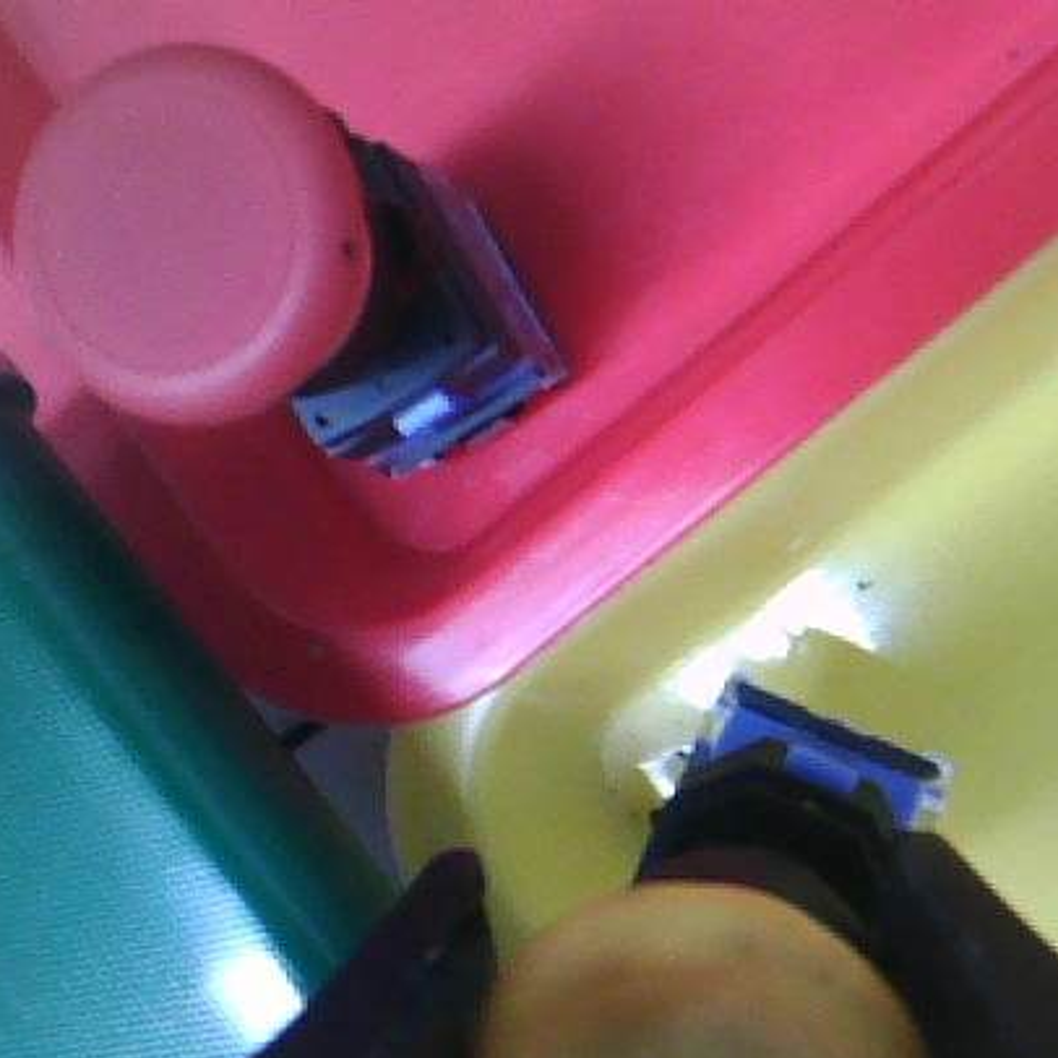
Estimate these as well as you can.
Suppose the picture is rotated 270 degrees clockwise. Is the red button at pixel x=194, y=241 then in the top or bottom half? bottom
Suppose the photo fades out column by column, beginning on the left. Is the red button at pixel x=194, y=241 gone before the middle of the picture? yes
